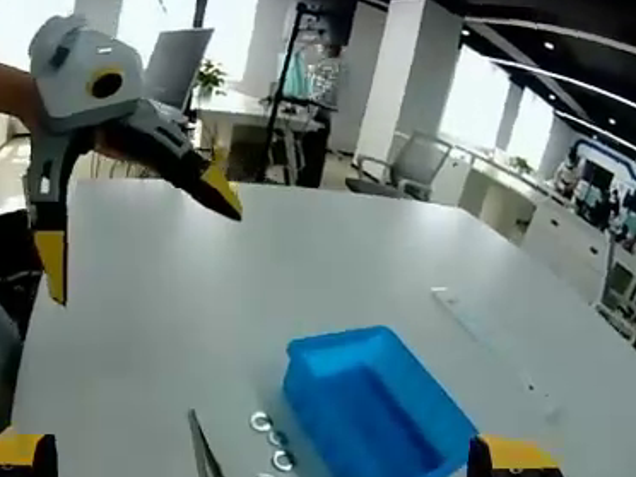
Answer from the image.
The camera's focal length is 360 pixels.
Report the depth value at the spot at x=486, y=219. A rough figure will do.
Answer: Estimated at 326 cm.
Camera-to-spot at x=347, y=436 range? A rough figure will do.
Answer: 23 cm, roughly.
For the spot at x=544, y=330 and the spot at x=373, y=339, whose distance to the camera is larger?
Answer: The spot at x=544, y=330 is further away.
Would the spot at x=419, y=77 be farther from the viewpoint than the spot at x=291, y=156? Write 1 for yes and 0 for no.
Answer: 1
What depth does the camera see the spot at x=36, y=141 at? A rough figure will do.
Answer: The camera is 18 cm from the spot at x=36, y=141.
